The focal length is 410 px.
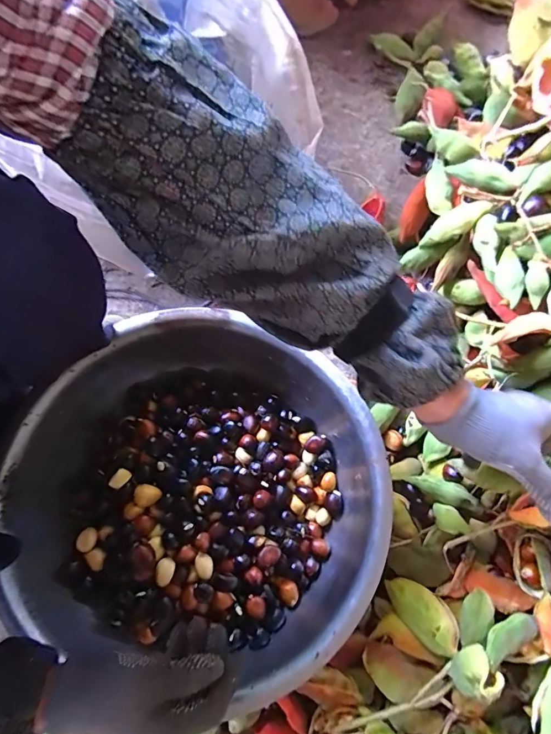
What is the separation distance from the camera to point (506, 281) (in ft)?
1.421

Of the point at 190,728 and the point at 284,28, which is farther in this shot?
the point at 284,28

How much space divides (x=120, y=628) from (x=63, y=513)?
146 mm

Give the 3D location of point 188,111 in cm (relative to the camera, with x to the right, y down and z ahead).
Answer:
(-4.1, -12.3, 22.1)

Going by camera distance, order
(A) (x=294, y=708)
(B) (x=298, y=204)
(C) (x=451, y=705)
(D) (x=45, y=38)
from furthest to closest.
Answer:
(A) (x=294, y=708), (C) (x=451, y=705), (B) (x=298, y=204), (D) (x=45, y=38)

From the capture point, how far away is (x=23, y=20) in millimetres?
188

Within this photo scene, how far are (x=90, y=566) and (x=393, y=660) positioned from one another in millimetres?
354

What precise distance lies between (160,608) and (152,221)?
1.297 feet

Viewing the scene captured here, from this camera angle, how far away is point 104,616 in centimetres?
44.5

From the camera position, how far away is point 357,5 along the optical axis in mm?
799

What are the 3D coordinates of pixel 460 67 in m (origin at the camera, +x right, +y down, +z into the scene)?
(0.303, -0.479, 0.700)

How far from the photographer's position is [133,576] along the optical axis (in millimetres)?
444

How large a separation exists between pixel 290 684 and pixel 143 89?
1.483ft

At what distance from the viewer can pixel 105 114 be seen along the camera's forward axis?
0.684 ft

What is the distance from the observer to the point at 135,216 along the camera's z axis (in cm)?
25.9

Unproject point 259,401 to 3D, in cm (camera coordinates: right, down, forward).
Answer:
(-1.9, 5.0, 54.2)

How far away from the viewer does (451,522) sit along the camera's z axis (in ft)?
1.396

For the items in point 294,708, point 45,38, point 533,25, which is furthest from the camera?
point 533,25

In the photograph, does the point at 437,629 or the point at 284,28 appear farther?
the point at 284,28

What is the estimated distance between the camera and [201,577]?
1.461 feet

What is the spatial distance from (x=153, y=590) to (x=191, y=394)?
0.772 feet

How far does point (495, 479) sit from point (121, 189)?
41.6 centimetres

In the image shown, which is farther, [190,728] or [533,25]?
[533,25]
